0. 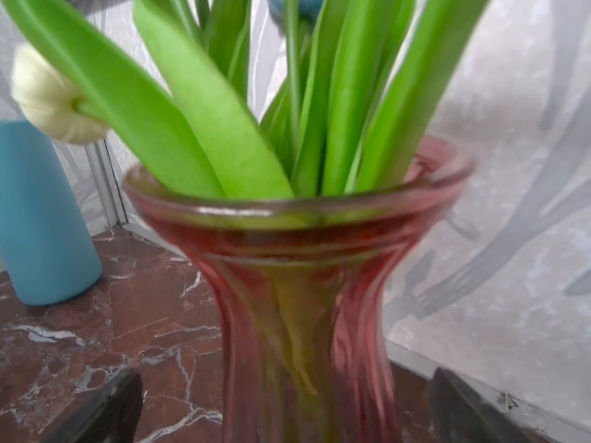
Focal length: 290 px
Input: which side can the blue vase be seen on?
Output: left
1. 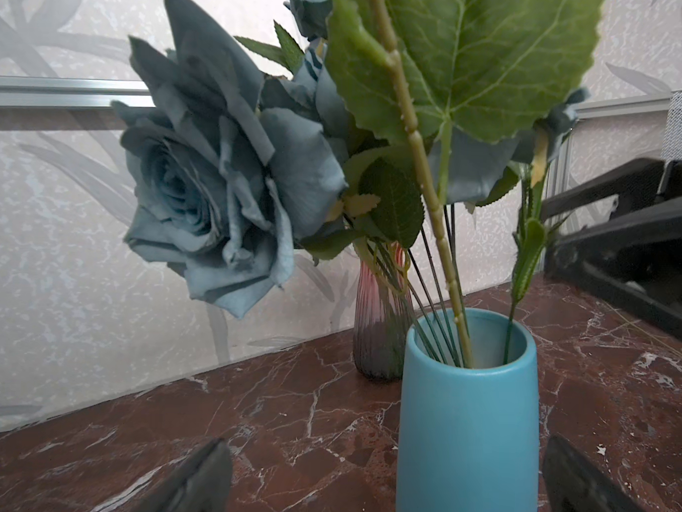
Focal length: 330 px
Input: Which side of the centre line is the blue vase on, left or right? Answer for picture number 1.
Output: right
